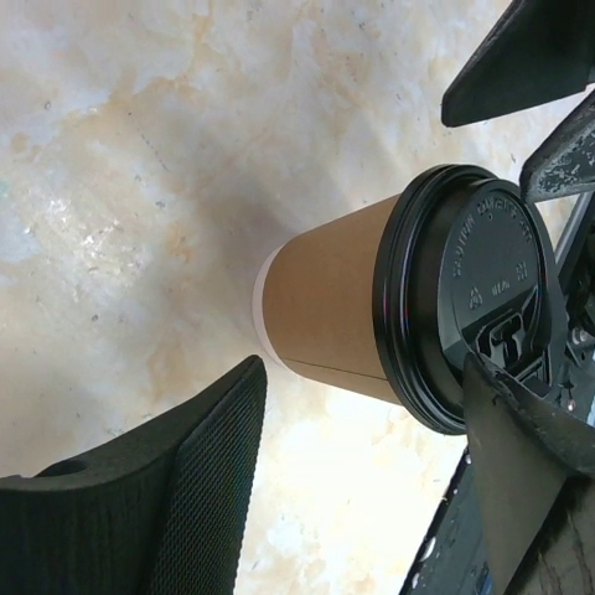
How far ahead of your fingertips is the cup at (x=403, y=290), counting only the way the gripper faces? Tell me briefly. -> Close to 0.017 m.
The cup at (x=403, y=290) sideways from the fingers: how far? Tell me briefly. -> Close to 0.011 m right.
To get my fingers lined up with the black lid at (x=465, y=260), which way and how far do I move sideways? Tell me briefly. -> Close to 0.030 m right.
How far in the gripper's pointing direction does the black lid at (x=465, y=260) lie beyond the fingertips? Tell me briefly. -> Looks like 0.028 m.
